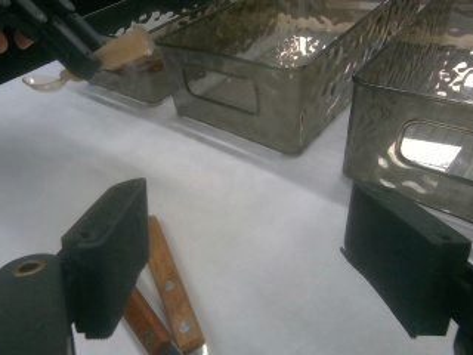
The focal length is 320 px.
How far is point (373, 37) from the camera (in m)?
0.285
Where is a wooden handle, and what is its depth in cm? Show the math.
Pixel: (182, 320)
Opposite edges: (159, 288), (181, 280)
Apparent span = √((181 − 159)² + (288 − 280)²) = 23 px
Physical span ≈ 1.3 cm
Distance from the camera = focal length × physical span / apparent span = 320 × 1.3 / 23 = 18.1 cm
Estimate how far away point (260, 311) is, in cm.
17.6
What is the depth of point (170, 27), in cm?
33.8
